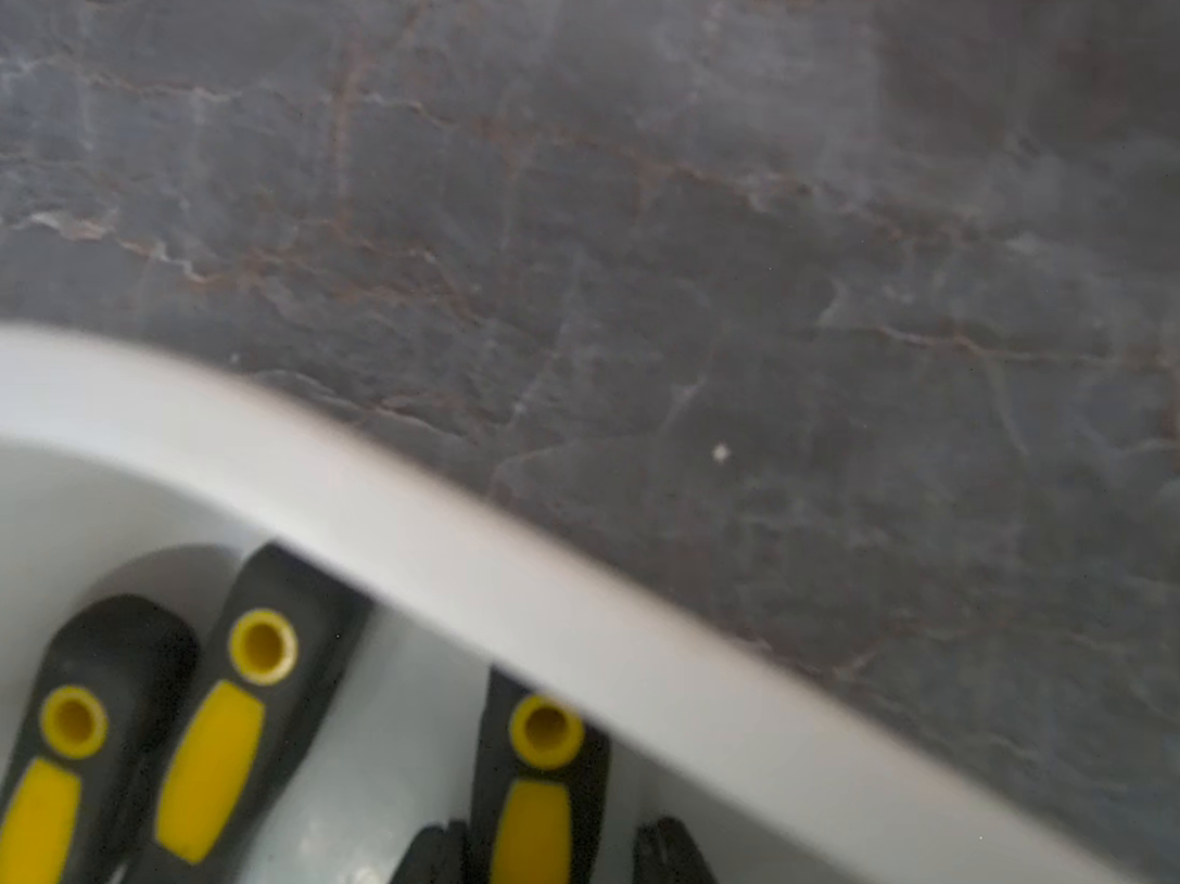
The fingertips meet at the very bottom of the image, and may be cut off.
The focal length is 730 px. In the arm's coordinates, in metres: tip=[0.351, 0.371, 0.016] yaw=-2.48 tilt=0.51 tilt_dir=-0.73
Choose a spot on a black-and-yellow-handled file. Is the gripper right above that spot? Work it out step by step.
Black-and-yellow-handled file: pixel (118, 660)
Spot straight below the gripper: (555, 857)
Offset right in the image ≈ -0.052 m
Offset up in the image ≈ 0.026 m
Image right, in the arm's axes = (cos(yaw), sin(yaw)) = (cos(-2.48), sin(-2.48)) = (-0.789, -0.614)
Image up, in the arm's axes = (-sin(yaw), cos(yaw)) = (0.614, -0.789)
Move = offset right · image right + offset up · image up = -0.052 · (-0.789, -0.614) + 0.026 · (0.614, -0.789) = (0.057, 0.011) m
Target = tip + move = (0.351, 0.371) + (0.057, 0.011) = (0.408, 0.382) m
Distance to move = √(0.057² + 0.011²) = 0.058 m
Lined up (within 0.02 m)? 0.058 ≥ 0.02, so no
